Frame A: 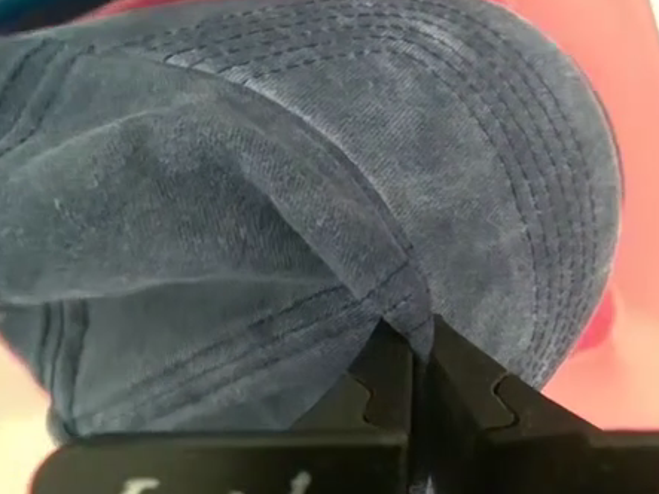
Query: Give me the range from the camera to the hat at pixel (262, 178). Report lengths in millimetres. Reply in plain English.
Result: Looks like 99 mm.
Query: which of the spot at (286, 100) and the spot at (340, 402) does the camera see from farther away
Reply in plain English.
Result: Farther: the spot at (286, 100)
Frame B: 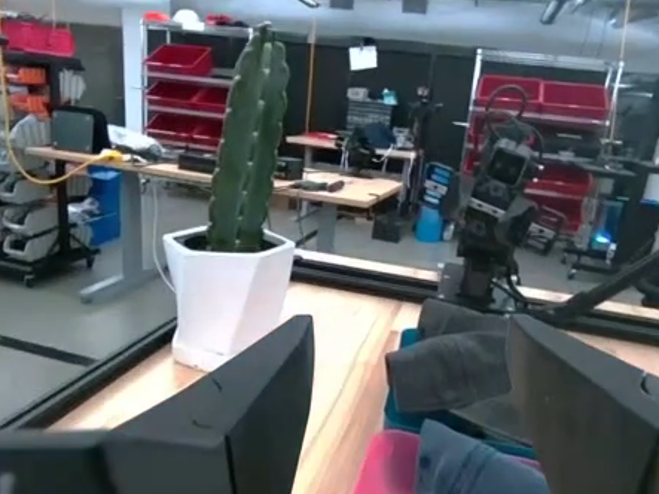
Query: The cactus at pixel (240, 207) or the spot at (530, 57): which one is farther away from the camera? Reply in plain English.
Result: That's the spot at (530, 57).
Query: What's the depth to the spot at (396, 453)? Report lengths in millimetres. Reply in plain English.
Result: Looks like 360 mm.
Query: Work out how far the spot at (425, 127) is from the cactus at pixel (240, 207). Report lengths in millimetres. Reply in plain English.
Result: It comes to 3747 mm.
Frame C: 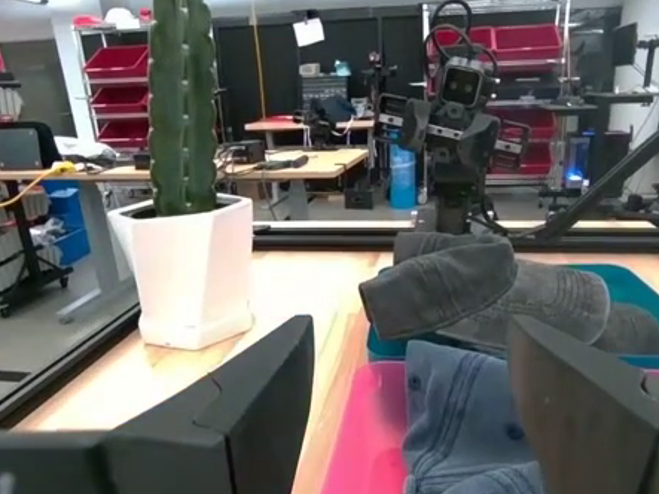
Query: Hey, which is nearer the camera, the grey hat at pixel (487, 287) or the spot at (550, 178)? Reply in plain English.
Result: The grey hat at pixel (487, 287).
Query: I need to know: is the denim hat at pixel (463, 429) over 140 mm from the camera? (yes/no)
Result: Yes.
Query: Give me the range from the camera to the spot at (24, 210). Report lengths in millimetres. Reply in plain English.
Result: 2745 mm, roughly.
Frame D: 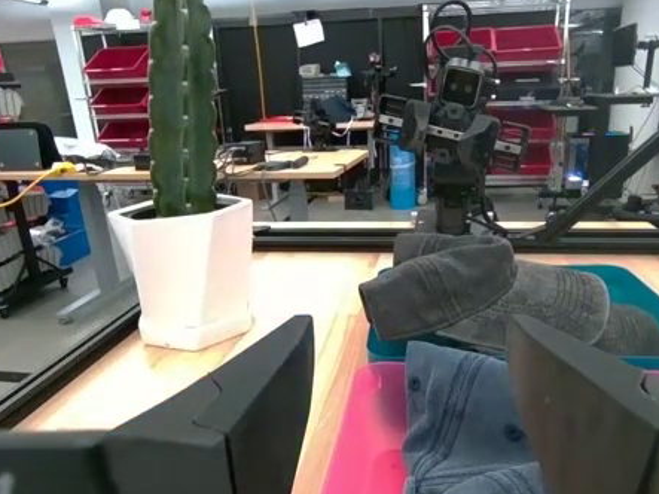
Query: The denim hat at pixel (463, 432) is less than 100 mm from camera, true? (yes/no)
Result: No.
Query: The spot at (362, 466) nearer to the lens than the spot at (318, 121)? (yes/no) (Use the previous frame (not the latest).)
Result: Yes.
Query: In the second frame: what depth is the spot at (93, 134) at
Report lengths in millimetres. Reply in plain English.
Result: Close to 2432 mm.
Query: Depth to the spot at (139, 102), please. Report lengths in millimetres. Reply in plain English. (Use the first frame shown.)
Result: 108 mm.
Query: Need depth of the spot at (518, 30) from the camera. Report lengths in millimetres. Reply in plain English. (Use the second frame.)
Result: 4007 mm.
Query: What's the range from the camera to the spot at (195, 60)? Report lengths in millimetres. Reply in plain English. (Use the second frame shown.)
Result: It's about 4292 mm away.
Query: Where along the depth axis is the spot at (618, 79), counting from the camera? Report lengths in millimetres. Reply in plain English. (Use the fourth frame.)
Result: Looks like 3487 mm.
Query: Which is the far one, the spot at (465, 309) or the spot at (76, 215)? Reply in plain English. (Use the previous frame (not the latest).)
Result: The spot at (76, 215) is farther.
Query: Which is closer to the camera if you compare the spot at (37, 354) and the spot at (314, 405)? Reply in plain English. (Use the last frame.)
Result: It's the spot at (314, 405).
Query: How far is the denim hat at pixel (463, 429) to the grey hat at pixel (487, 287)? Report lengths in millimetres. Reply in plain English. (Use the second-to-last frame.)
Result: Around 131 mm, point to point.
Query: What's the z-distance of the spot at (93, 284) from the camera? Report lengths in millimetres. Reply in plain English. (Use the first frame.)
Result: Its depth is about 114 mm.
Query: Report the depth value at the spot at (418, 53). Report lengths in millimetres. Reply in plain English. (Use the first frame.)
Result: Its depth is about 109 mm.
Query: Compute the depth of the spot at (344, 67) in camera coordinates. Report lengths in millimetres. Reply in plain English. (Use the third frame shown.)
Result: Its depth is about 3949 mm.
